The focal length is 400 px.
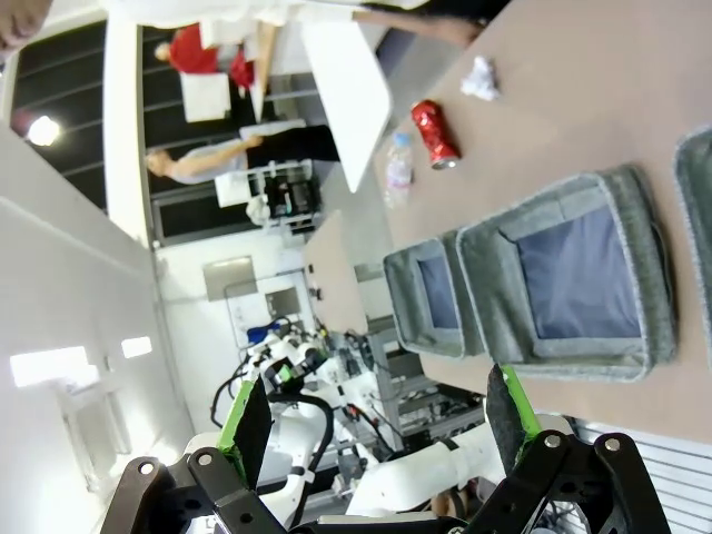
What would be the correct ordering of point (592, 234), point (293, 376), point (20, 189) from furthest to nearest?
point (20, 189)
point (293, 376)
point (592, 234)

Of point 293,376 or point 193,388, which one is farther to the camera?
point 193,388

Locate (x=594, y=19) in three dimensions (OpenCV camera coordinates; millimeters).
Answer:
(276, -293, 336)

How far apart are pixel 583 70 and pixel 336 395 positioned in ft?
5.57

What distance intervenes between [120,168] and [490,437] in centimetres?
559.4

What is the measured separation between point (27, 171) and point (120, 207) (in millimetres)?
2914

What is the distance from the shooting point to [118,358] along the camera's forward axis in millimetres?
3274

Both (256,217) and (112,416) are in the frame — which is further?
(256,217)

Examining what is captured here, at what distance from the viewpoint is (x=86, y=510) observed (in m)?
1.79

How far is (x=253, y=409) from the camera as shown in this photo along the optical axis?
128 millimetres

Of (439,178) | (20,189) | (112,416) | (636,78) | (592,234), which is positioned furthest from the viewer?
(112,416)

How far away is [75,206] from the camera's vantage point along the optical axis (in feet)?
9.61

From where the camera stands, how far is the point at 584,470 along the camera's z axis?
0.279ft

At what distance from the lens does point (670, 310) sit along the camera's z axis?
0.33 m

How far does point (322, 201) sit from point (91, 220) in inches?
109.29

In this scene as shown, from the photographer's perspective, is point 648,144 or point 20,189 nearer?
point 648,144

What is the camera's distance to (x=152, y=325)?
475.7 cm

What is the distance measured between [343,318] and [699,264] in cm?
195.2

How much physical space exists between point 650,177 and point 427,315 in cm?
63.4

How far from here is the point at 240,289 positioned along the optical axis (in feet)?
18.96

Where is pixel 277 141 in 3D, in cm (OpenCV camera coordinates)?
(-59.8, -107.7, 309.3)

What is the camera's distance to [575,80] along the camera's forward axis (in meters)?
0.40

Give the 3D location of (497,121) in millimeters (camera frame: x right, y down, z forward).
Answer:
(220, -235, 561)
